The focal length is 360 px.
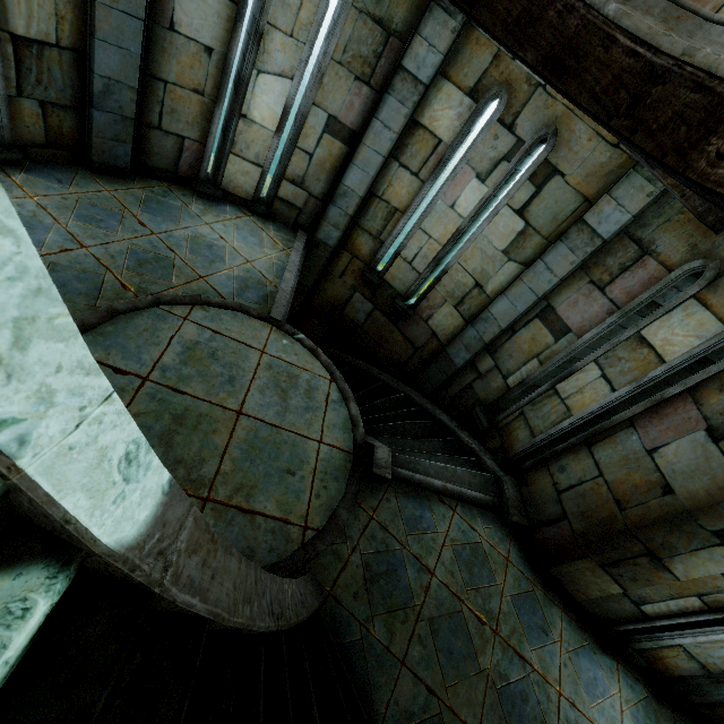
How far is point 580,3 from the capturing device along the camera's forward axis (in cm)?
247

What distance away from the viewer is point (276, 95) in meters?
5.43

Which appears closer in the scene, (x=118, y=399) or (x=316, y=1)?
(x=118, y=399)

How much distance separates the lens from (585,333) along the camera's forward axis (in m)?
5.11

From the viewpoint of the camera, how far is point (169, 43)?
4.60 meters

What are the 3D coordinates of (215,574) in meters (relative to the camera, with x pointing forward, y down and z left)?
(1.45, 0.85, 0.59)

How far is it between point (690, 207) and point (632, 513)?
3.23 metres

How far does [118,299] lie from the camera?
4.20 m

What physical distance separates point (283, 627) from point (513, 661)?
3.28m

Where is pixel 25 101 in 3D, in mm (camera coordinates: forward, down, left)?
(4285, -3087, 3984)

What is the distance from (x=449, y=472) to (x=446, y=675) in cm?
224

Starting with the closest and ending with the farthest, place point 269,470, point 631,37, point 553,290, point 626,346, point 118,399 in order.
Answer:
point 118,399 → point 631,37 → point 269,470 → point 626,346 → point 553,290

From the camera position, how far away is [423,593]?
3924 millimetres

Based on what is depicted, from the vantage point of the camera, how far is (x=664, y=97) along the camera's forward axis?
2203 mm

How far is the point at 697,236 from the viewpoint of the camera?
4.20 metres

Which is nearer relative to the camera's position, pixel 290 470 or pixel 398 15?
pixel 290 470

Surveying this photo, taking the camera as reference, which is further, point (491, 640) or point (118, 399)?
point (491, 640)

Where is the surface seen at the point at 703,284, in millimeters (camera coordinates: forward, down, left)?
(4074, -872, -3839)

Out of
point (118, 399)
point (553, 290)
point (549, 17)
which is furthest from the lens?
point (553, 290)

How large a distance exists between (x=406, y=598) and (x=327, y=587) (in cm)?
92

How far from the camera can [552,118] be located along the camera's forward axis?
5004mm

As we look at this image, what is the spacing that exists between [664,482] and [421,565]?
278cm

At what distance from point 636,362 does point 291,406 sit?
14.3 ft
